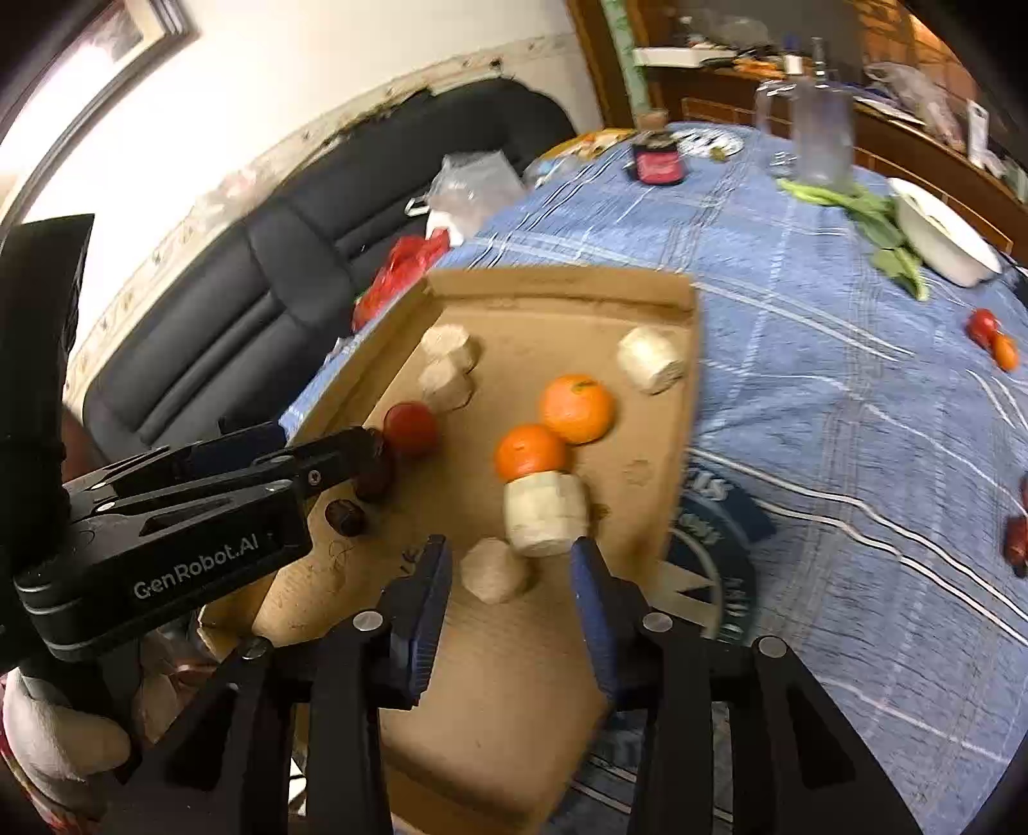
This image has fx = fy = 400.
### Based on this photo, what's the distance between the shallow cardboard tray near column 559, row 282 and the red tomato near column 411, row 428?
13.4 cm

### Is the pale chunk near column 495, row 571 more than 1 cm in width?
Yes

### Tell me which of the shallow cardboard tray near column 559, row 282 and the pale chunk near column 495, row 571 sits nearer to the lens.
The pale chunk

